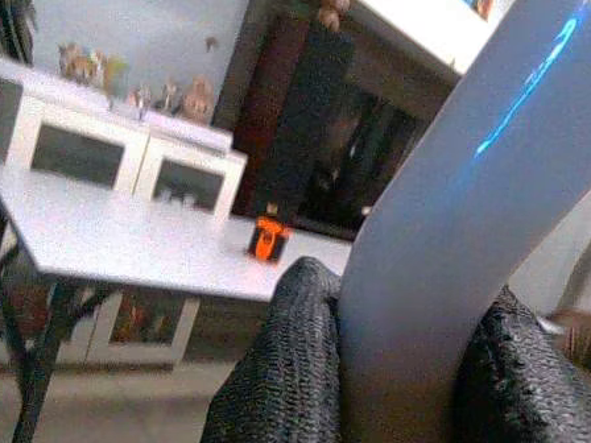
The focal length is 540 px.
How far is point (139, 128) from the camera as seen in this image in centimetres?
143.0

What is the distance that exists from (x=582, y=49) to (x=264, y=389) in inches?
2.18

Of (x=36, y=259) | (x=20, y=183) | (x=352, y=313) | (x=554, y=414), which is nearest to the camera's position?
(x=554, y=414)

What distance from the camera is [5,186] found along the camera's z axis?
3.276 feet

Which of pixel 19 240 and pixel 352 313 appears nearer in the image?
pixel 352 313

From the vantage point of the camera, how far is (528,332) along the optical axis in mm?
68

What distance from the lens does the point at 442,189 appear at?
67 mm

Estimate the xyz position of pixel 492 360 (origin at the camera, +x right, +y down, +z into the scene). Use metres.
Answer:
(0.025, 0.017, 0.064)

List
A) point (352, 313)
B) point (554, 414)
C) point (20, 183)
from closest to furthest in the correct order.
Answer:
point (554, 414)
point (352, 313)
point (20, 183)

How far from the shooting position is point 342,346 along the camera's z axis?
76 mm

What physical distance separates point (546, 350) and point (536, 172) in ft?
0.075

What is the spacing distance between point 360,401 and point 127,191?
144.9 cm

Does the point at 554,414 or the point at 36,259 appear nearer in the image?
the point at 554,414

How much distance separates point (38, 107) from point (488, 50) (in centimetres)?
140.0

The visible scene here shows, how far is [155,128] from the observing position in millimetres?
1455

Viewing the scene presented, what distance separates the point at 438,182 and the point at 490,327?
0.021 metres

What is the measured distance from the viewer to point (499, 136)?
0.064 m

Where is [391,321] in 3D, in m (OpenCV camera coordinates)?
(0.013, 0.013, 0.070)

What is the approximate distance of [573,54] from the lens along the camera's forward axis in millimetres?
62

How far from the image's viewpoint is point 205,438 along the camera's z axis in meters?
0.062

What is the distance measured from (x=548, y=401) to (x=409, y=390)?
0.021 m

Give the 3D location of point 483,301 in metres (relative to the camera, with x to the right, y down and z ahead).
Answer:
(0.025, 0.011, 0.068)

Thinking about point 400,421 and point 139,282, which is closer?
point 400,421
